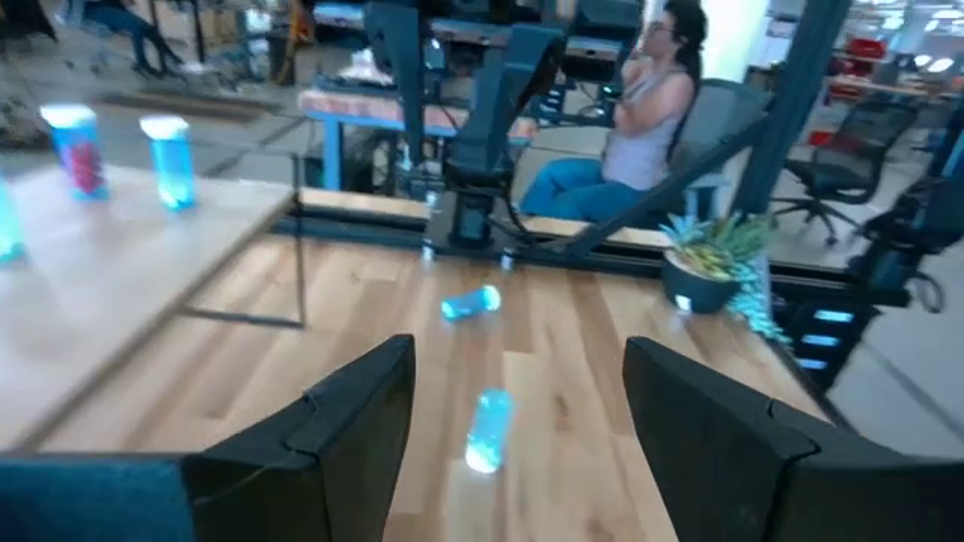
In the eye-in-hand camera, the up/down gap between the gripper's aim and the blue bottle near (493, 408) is 0.149 meters down.
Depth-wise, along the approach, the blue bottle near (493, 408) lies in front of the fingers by 0.193 meters.
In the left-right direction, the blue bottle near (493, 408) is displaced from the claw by 0.005 meters to the left.
